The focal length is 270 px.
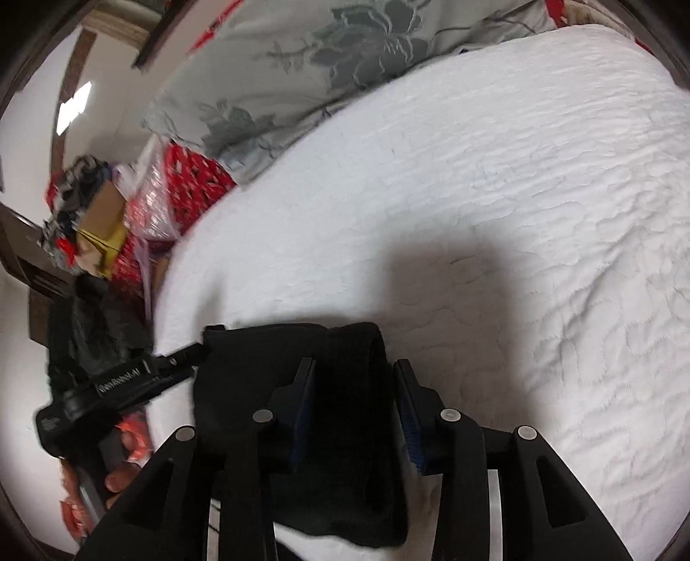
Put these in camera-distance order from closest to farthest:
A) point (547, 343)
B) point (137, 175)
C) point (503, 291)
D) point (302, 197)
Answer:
point (547, 343), point (503, 291), point (302, 197), point (137, 175)

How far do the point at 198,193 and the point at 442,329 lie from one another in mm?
670

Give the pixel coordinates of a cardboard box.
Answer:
(98, 220)

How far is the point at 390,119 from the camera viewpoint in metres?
0.224

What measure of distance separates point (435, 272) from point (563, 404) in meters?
0.101

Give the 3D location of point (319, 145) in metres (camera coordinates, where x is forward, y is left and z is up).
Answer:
(0.296, 0.040, 0.191)

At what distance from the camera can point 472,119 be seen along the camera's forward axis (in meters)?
0.162

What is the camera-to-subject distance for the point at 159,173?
0.499m

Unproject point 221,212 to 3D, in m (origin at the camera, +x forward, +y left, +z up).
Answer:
(0.460, 0.255, 0.164)

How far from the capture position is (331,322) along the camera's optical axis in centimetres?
18.0

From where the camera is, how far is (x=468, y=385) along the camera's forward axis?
0.382 feet

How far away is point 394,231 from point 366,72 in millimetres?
280

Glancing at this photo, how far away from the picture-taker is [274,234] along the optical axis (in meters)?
0.267

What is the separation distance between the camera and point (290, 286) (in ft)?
0.715

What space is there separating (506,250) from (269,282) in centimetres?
19.8

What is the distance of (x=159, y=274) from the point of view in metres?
0.645

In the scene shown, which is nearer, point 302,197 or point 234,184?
point 302,197

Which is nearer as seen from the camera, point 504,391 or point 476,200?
point 504,391

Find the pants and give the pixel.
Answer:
(258, 380)
